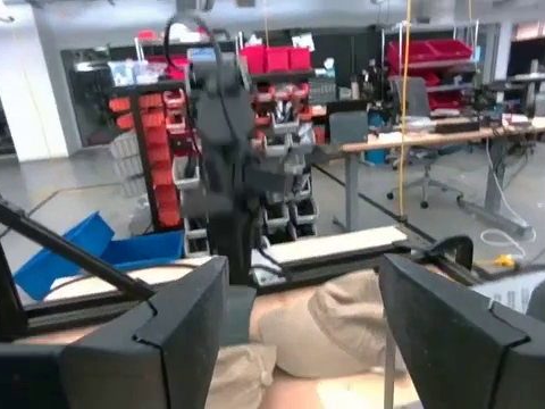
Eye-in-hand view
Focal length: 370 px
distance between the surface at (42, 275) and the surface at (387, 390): 2.441 m
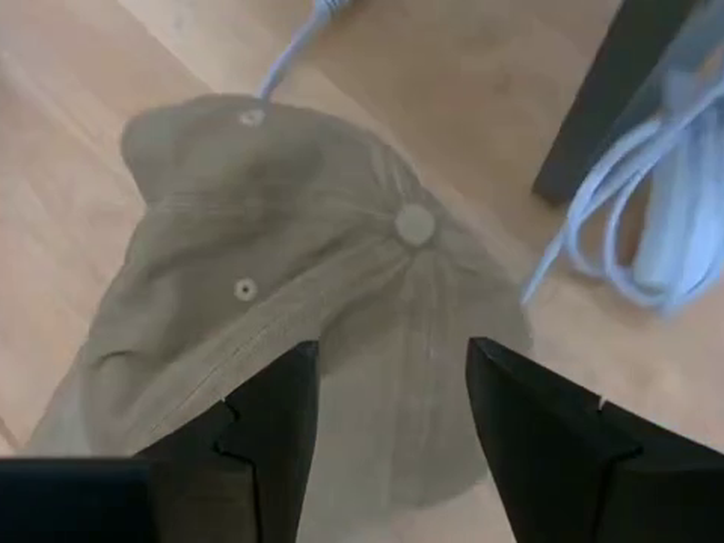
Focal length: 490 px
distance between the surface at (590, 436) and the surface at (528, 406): 0.014 m
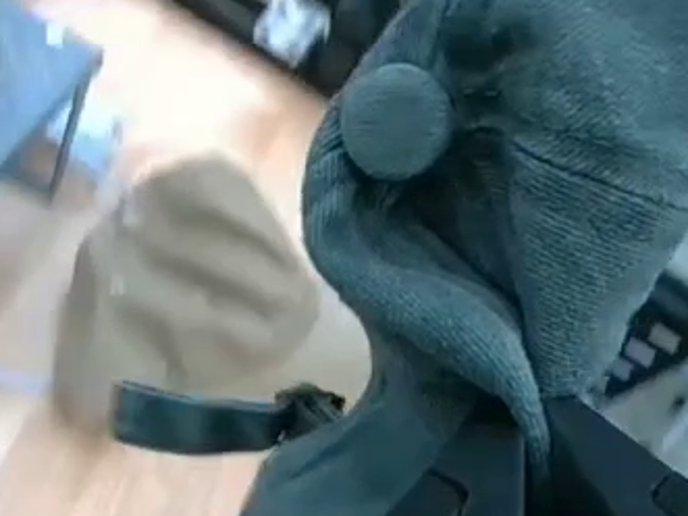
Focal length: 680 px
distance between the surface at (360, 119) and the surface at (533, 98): 0.027 m
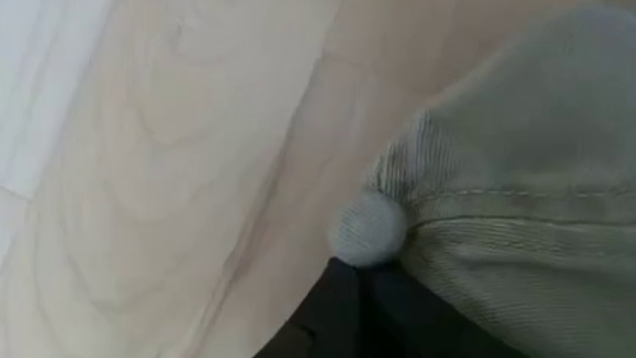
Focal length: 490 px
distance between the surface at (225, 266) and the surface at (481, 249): 0.053 m
